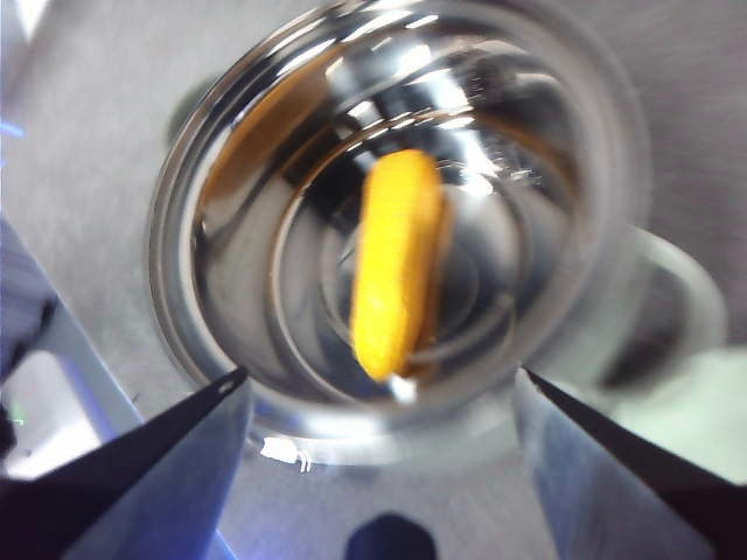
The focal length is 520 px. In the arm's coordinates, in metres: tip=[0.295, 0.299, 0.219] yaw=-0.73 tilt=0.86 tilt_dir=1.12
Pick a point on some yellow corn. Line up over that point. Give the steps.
Yellow corn: at (403, 197)
Going straight down, the gripper lands at: (443, 432)
Gap right in the image ≈ -0.022 m
Gap up in the image ≈ 0.129 m
Image right, in the arm's axes = (cos(yaw), sin(yaw)) = (cos(-0.73), sin(-0.73)) = (0.745, -0.667)
Image up, in the arm's axes = (-sin(yaw), cos(yaw)) = (0.667, 0.745)
Move = gap right × image right + gap up × image up = -0.022 × (0.745, -0.667) + 0.129 × (0.667, 0.745) = (0.070, 0.111) m
Goal = tip + move = (0.295, 0.299) + (0.070, 0.111) = (0.365, 0.410) m
Distance to move = √(0.070² + 0.111²) = 0.131 m
Lined up to begin with (within 0.02 m)? 0.131 ≥ 0.02, so no
